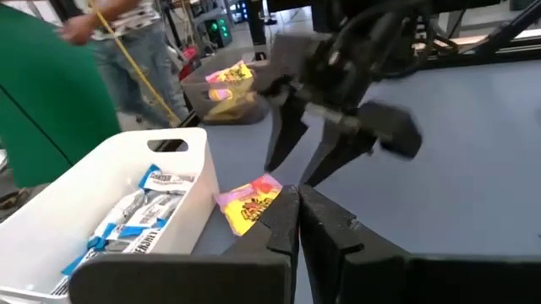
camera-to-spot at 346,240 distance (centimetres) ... 6
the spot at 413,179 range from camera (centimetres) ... 29
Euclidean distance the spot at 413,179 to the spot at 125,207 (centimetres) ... 32
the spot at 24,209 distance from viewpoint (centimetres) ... 24
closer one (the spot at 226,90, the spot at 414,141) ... spot at 414,141
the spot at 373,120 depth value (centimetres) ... 21
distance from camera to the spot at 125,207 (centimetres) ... 30
